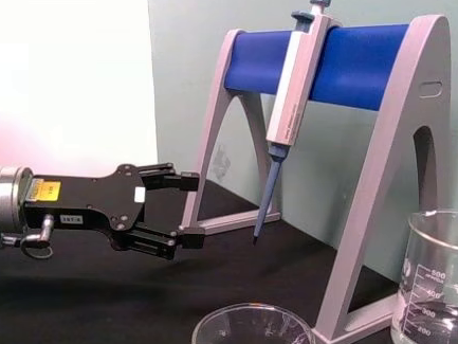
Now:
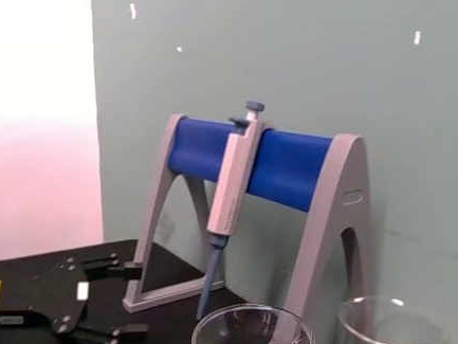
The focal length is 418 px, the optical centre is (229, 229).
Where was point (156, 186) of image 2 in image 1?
[211, 108]
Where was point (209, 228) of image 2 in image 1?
[268, 138]
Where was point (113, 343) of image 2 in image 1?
[171, 243]
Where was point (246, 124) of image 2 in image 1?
[311, 19]
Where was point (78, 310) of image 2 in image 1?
[136, 211]
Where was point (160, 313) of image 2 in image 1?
[215, 240]
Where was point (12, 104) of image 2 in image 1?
[68, 43]
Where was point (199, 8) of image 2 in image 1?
out of view
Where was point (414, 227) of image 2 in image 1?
out of view
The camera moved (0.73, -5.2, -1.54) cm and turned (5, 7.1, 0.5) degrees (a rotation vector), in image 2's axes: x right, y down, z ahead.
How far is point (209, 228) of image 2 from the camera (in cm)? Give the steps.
Same point in image 1: (268, 138)
Lens distortion: small
With the camera's turn undone = (268, 138) rotated by (-5, -7.1, -0.5) degrees = (215, 176)
Shift in y = 176 - 228 = -52 px
Pixels from centre = 176 - 229 = -53 px
Depth = (focal length · move down - pixels from centre · move ahead) / shift = (418 · (-5.2) - (-53) · (-1.54)) / (-52) = (-2173.6 - 81.62) / (-52) = -2255.22 / (-52) = 43.4 cm
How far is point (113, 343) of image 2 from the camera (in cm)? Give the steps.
Same point in image 1: (171, 243)
Lens distortion: small
With the camera's turn undone = (171, 243) rotated by (-5, -7.1, -0.5) degrees = (117, 281)
Shift in y = 281 - 343 = -62 px
Pixels from centre = 281 - 229 = 52 px
Depth = (focal length · move down - pixels from centre · move ahead) / shift = (418 · (-5.2) - 52 · (-1.54)) / (-62) = (-2173.6 - (-80.08)) / (-62) = -2093.52 / (-62) = 33.8 cm
